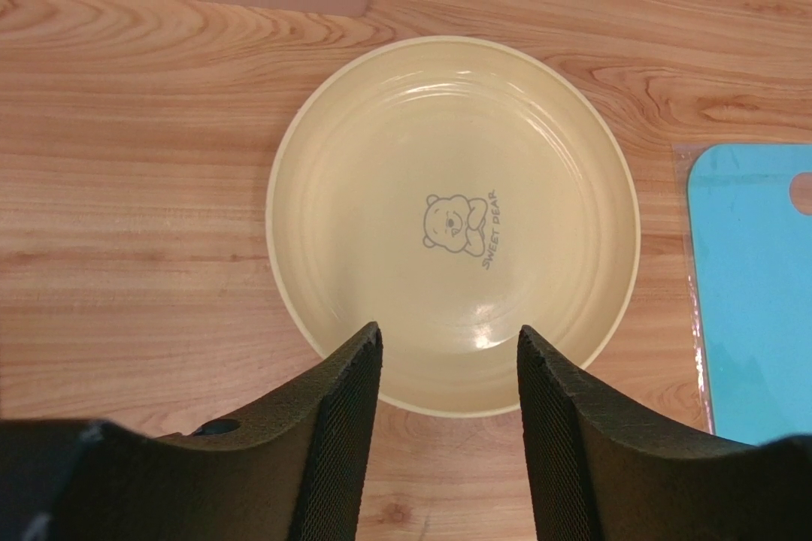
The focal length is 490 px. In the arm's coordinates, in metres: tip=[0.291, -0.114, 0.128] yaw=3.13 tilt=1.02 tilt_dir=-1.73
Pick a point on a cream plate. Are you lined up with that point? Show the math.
Cream plate: at (449, 136)
Spot straight below the gripper: (400, 337)
Offset right in the image ≈ 0.025 m
Offset up in the image ≈ 0.113 m
Image right, in the arm's axes = (cos(yaw), sin(yaw)) = (cos(3.13), sin(3.13)) = (-1.000, 0.012)
Image up, in the arm's axes = (-sin(yaw), cos(yaw)) = (-0.012, -1.000)
Move = offset right · image right + offset up · image up = 0.025 · (-1.000, 0.012) + 0.113 · (-0.012, -1.000) = (-0.026, -0.113) m
Target = tip + move = (0.291, -0.114) + (-0.026, -0.113) = (0.265, -0.227) m
Length of the move = √((-0.026)² + (-0.113)²) = 0.116 m
Lined up (within 0.02 m)? 0.116 ≥ 0.02, so no
